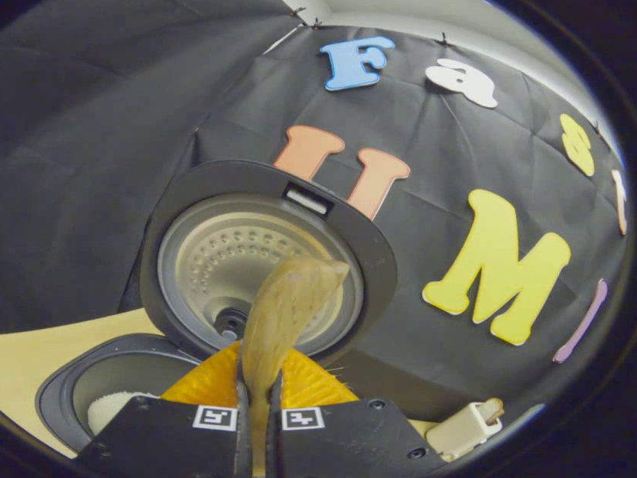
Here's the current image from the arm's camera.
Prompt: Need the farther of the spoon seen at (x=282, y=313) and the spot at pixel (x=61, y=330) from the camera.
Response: the spot at pixel (x=61, y=330)

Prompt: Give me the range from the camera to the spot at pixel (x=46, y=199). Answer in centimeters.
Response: 37.0cm

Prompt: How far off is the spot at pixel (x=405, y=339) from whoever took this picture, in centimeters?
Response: 47.9cm

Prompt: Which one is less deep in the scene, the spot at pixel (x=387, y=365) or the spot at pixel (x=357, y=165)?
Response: the spot at pixel (x=387, y=365)

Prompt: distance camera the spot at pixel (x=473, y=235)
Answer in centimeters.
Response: 48.7cm

